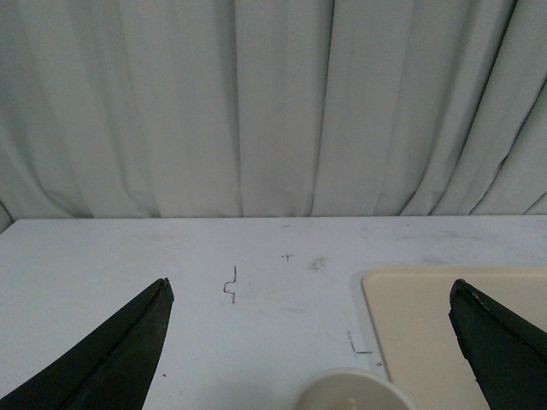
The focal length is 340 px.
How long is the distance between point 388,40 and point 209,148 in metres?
0.272

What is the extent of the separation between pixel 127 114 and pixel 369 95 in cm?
32.9

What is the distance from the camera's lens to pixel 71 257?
0.507 metres

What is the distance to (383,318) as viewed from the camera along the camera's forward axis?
412 mm

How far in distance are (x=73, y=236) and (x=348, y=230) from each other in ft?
1.481

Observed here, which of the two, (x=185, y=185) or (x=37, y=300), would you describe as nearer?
(x=37, y=300)

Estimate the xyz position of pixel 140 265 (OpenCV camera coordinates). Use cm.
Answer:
(-19.2, 8.0, 49.2)

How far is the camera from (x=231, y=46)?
1.373 ft

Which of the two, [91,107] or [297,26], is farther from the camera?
[91,107]

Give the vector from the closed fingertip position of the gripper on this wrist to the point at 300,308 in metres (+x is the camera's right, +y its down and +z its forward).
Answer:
(0.025, 0.102, 0.324)

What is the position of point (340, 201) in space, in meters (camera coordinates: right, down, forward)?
(0.112, -0.015, 0.571)

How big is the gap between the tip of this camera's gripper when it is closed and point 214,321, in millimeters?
335

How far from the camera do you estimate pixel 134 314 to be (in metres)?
0.081

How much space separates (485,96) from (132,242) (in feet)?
1.843

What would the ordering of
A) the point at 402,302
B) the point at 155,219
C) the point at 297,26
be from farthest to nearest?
1. the point at 155,219
2. the point at 402,302
3. the point at 297,26

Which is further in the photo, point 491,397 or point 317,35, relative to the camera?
point 317,35

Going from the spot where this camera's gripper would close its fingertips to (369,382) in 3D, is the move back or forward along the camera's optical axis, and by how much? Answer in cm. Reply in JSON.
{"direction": "forward", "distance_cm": 17.9}

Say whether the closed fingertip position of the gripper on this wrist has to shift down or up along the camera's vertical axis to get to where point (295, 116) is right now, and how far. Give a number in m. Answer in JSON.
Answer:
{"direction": "up", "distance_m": 0.148}

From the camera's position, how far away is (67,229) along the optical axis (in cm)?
56.8

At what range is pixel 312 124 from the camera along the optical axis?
18.63 inches

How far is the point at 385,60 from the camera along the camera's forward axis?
0.428 meters

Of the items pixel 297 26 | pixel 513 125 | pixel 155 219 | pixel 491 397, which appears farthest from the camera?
pixel 155 219

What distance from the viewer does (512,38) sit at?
423 millimetres

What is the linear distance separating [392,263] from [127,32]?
1.515 feet

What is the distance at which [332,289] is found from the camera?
1.495 ft

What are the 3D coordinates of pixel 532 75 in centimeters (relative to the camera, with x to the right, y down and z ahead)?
(34.2, -17.7, 44.5)

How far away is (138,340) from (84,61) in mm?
446
